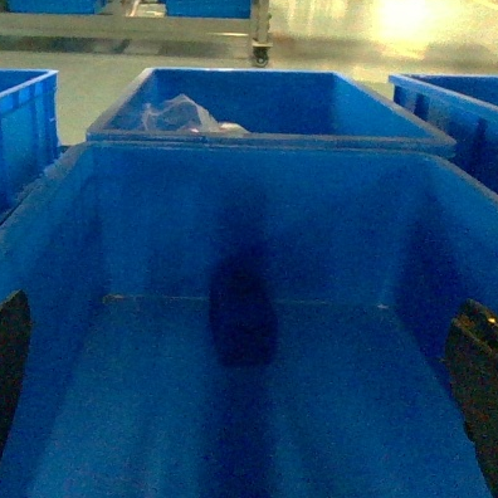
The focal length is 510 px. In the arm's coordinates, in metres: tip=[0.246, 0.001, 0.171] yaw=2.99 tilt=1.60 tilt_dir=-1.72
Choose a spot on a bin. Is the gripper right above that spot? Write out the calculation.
Bin: pixel (96, 220)
Where the gripper would land: below the picture
Offset right in the picture ≈ -0.098 m
Offset up in the picture ≈ 0.331 m
Picture right, in the arm's axes = (cos(yaw), sin(yaw)) = (cos(2.99), sin(2.99)) = (-0.989, 0.151)
Picture up, in the arm's axes = (-sin(yaw), cos(yaw)) = (-0.151, -0.989)
Move = offset right * picture right + offset up * picture up = -0.098 * (-0.989, 0.151) + 0.331 * (-0.151, -0.989) = (0.047, -0.342) m
New position = tip + move = (0.246, 0.001) + (0.047, -0.342) = (0.293, -0.341) m
Length of the move = sqrt(0.047^2 + (-0.342)^2) = 0.345 m
Lined up (within 0.02 m)? 0.345 >= 0.02, so no
